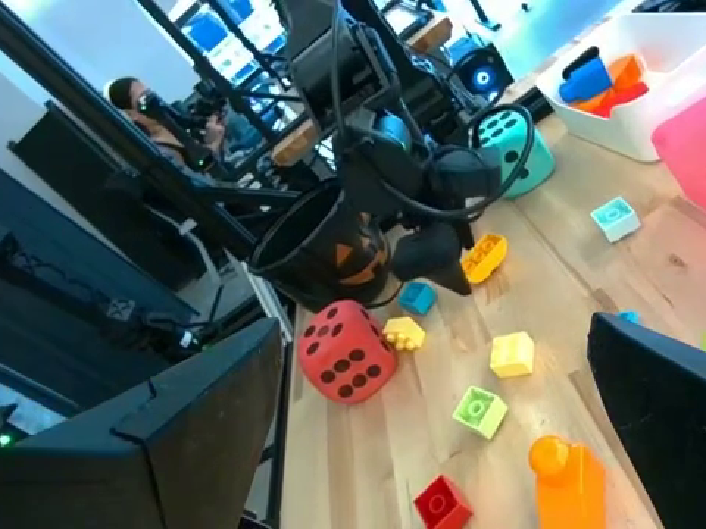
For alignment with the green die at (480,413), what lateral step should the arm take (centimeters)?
5.3 centimeters to the right
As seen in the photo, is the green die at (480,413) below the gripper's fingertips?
yes
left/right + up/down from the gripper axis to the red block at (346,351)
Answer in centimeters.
6.7 centimeters to the left, 20.3 centimeters down
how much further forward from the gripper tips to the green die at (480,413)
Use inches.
9.0 inches
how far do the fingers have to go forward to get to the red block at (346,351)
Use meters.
0.331 meters
